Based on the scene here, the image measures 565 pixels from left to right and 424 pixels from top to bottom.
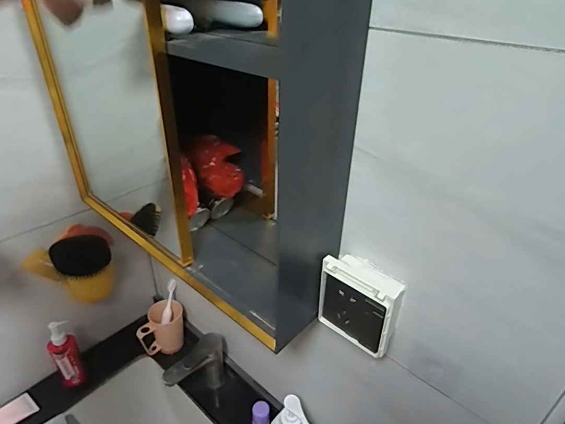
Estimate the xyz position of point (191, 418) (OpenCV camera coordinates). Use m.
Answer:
(-0.233, 0.529, 0.969)

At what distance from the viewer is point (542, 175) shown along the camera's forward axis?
327 millimetres

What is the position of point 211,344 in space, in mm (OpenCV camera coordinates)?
(-151, 281, 803)

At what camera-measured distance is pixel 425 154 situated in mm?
383

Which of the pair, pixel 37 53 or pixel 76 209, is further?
pixel 76 209

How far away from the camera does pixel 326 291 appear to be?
1.599ft

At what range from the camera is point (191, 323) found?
933mm

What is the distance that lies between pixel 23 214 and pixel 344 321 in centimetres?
63.8

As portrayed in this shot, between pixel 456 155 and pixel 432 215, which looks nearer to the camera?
pixel 456 155

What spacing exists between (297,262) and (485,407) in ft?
1.03

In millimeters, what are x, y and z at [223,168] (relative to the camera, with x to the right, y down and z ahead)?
(-104, -75, 661)

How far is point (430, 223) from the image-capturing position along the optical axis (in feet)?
1.37

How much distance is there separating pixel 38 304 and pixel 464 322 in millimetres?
797

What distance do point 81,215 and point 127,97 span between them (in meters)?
0.27

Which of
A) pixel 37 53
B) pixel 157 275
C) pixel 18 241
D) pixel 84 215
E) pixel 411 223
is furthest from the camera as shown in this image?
pixel 157 275

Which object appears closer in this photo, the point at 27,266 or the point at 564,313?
the point at 564,313

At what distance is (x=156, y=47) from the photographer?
0.43 meters

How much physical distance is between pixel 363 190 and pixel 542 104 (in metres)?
0.19

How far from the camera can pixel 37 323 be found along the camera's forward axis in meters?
0.79

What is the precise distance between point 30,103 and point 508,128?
28.70 inches

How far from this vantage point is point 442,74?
359 mm

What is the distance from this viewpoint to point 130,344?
958 mm

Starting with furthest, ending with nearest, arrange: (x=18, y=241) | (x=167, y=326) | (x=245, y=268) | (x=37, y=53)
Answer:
(x=167, y=326), (x=18, y=241), (x=37, y=53), (x=245, y=268)
